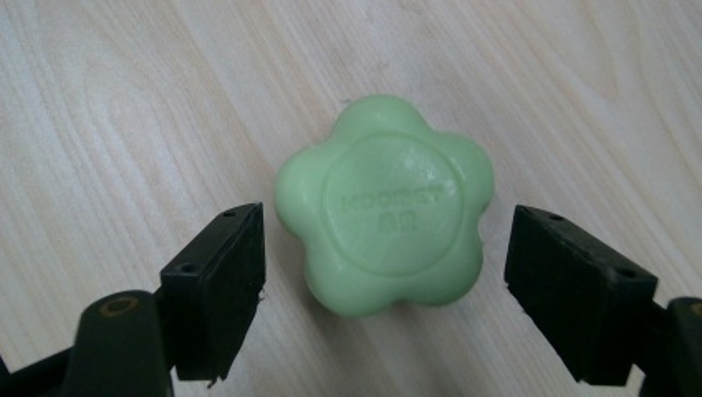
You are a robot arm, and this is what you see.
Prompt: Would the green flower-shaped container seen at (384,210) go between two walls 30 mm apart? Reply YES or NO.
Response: NO

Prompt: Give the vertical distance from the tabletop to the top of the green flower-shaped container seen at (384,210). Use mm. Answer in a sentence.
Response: Measured up from the tabletop, the highest point of the green flower-shaped container seen at (384,210) is at 36 mm.

